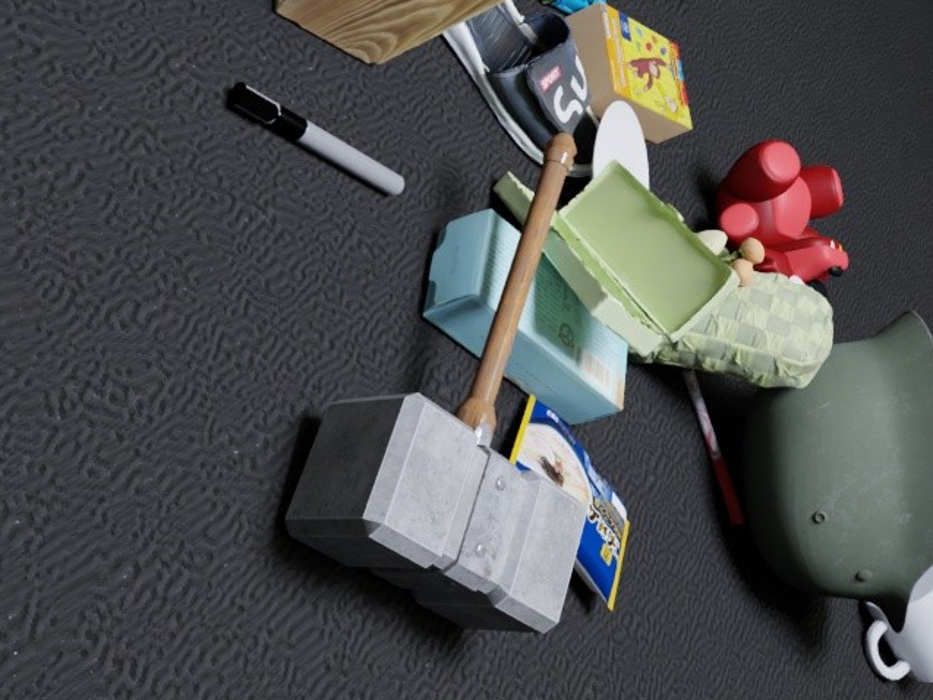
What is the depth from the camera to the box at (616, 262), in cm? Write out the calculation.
Opposite edges: (507, 173), (677, 341)
Real span across the view ≈ 17.2 cm
Apparent span = √((677 − 507)² + (341 − 173)²) = 239 px
Focal length ≈ 1340 px
Distance = focal length × real span / apparent span = 1340 × 17.2 / 239 = 96.4 cm
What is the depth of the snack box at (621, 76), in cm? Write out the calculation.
Opposite edges: (612, 6), (654, 143)
Real span across the view ≈ 12.9 cm
Apparent span = √((654 − 612)² + (143 − 6)²) = 143 px
Distance = focal length × real span / apparent span = 1340 × 12.9 / 143 = 120.9 cm
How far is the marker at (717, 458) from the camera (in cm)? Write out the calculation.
Opposite edges: (687, 369), (739, 526)
Real span across the view ≈ 14.1 cm
Apparent span = √((739 − 687)² + (526 − 369)²) = 165 px
Distance = focal length × real span / apparent span = 1340 × 14.1 / 165 = 114.5 cm
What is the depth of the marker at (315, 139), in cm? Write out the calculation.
Opposite edges: (227, 90), (403, 190)
Real span across the view ≈ 13.0 cm
Apparent span = √((403 − 227)² + (190 − 90)²) = 202 px
Distance = focal length × real span / apparent span = 1340 × 13.0 / 202 = 86.2 cm
